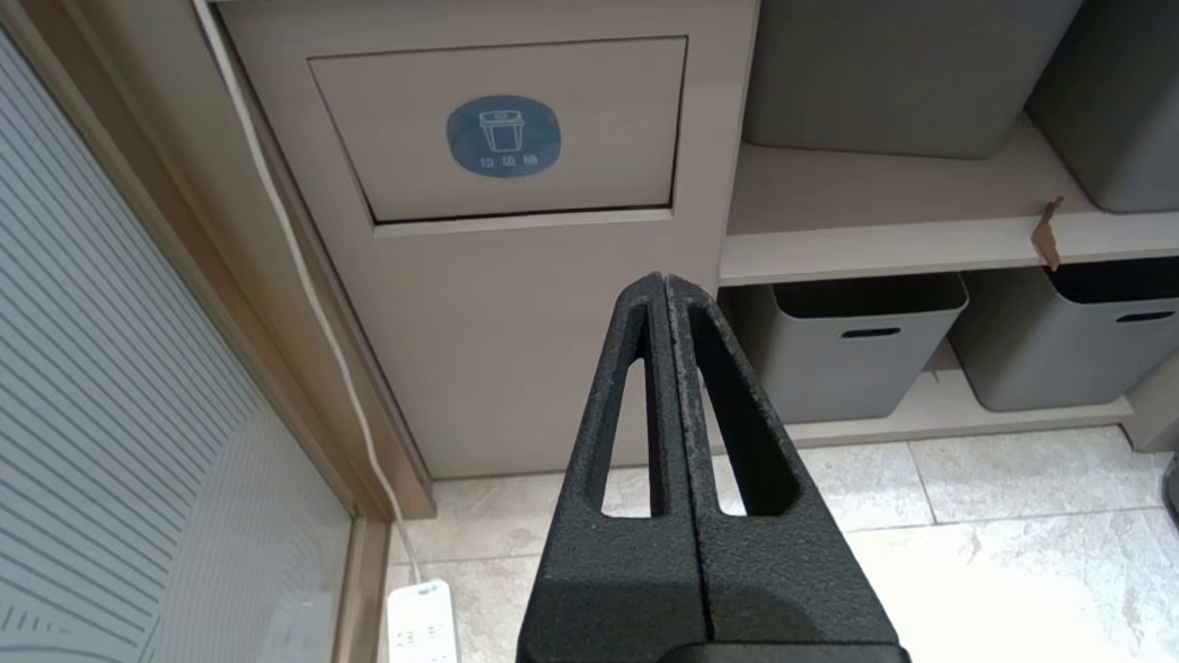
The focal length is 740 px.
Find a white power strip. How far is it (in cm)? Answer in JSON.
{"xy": [416, 607], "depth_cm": 105.3}
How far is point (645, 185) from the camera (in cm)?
72.8
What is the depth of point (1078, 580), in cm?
107.2
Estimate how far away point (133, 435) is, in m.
0.553
